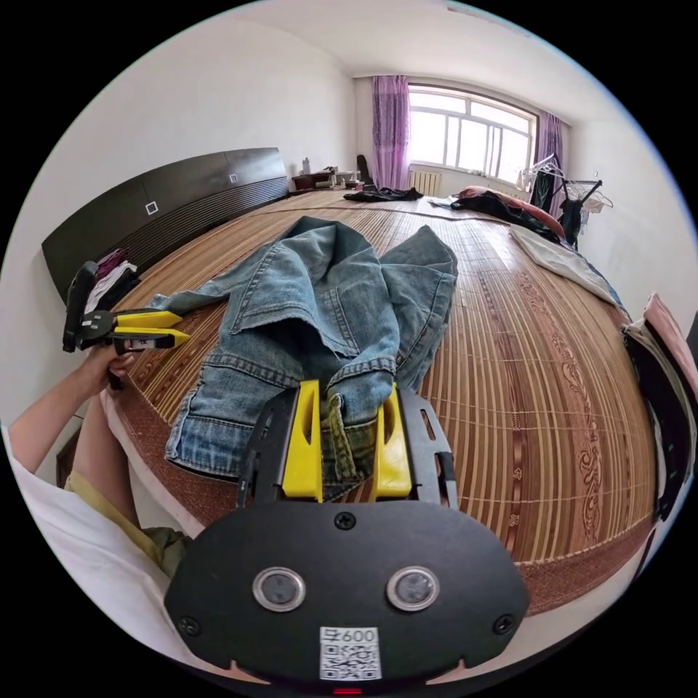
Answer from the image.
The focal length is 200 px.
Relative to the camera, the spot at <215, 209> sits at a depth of 1.3 m.
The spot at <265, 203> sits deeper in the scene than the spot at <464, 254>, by 1.2 m.
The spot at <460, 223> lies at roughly 0.8 m from the camera.
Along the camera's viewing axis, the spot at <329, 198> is 1.3 m out.
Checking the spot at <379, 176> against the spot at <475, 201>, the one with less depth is the spot at <475, 201>.
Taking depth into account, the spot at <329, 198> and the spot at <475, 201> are 1.1 m apart.
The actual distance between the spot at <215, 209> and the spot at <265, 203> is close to 0.7 m.
